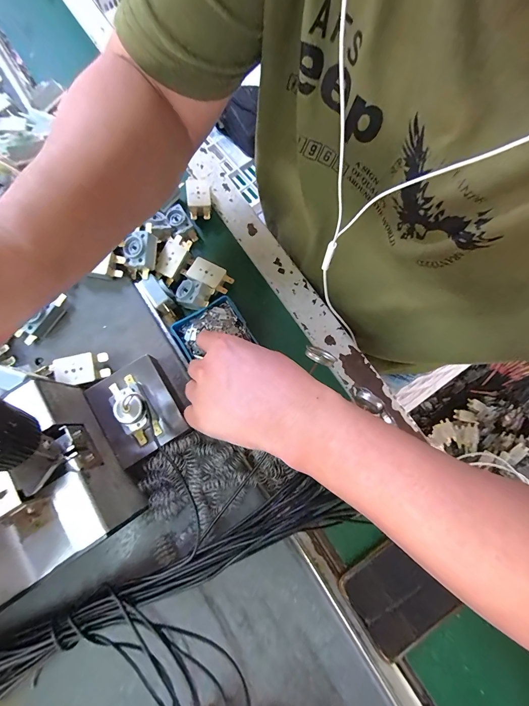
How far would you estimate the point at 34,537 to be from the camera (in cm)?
20.5

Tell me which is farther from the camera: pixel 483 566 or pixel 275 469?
pixel 275 469

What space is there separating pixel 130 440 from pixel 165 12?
1.003 ft

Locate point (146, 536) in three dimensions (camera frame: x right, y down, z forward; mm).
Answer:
(-105, 163, 277)

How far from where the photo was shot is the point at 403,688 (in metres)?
0.27

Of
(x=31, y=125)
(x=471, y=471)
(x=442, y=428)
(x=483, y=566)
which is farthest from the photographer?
(x=442, y=428)

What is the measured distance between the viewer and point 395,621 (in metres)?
0.43

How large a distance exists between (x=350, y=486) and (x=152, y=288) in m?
0.27

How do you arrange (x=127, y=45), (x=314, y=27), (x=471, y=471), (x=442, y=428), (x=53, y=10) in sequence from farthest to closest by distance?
(x=442, y=428) > (x=53, y=10) > (x=127, y=45) > (x=314, y=27) > (x=471, y=471)

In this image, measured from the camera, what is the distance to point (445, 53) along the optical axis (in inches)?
6.30

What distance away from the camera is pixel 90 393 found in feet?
0.92

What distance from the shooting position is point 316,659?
10.03 inches

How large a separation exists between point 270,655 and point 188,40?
0.46 m

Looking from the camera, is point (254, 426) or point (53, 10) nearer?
point (254, 426)

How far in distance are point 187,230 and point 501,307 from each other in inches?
12.41

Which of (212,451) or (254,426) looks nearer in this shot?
(254,426)

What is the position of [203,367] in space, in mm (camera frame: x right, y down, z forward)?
(-46, 11, 238)

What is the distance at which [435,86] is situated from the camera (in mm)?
171

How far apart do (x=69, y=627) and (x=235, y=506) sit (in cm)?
14.6

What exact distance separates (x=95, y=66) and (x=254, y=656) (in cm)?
47.4

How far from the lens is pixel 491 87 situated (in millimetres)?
153

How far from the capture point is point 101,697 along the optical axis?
25.5cm

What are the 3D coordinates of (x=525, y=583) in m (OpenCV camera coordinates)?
(0.115, 0.101, 0.138)
